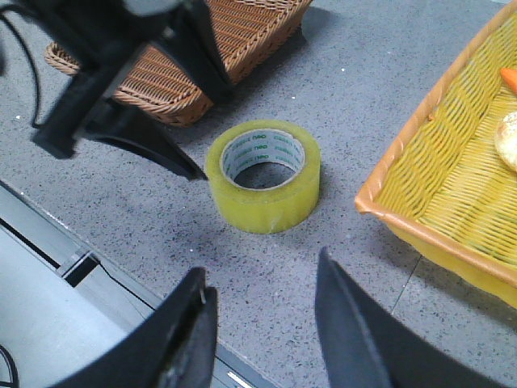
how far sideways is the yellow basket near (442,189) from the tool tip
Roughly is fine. 17 cm right
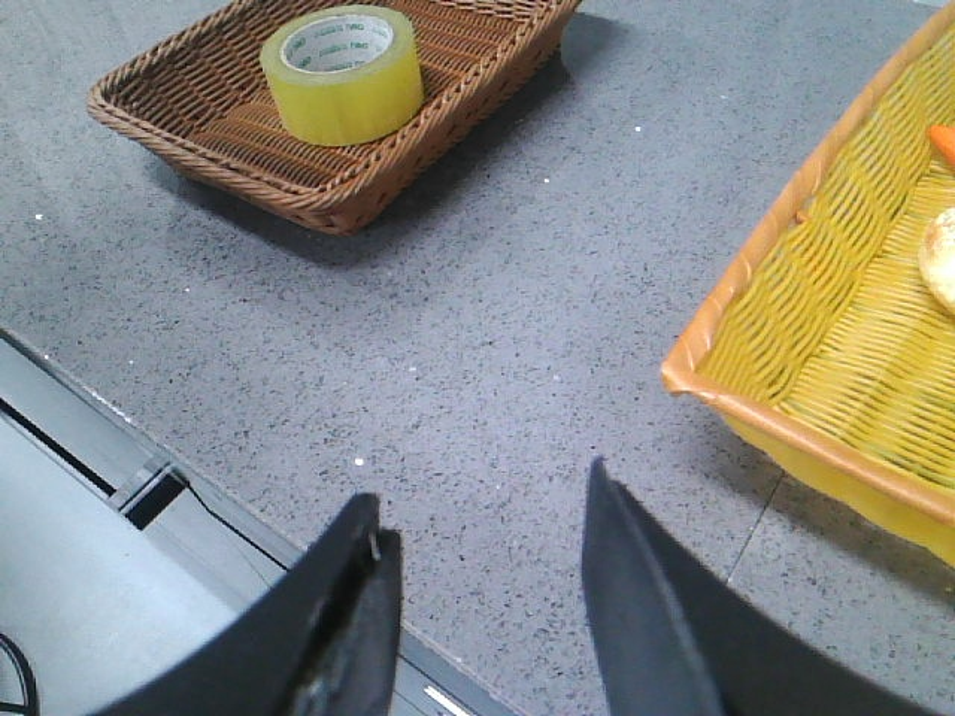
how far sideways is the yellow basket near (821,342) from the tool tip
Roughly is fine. 17 cm right
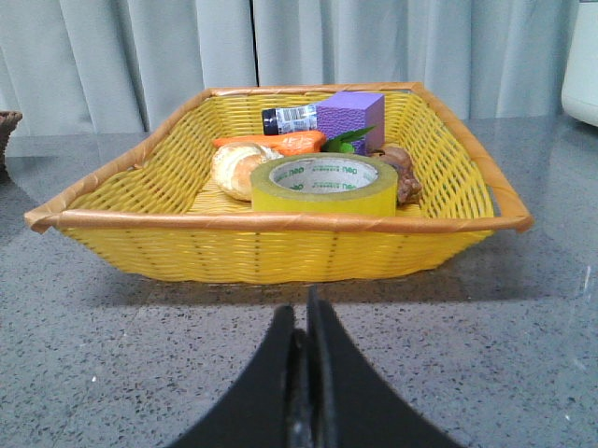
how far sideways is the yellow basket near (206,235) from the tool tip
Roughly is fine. 6 cm left
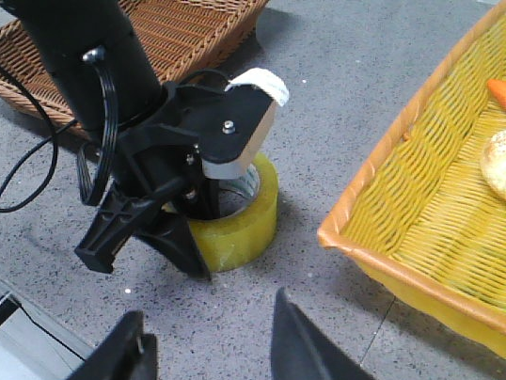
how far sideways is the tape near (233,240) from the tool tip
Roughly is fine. 2 cm right
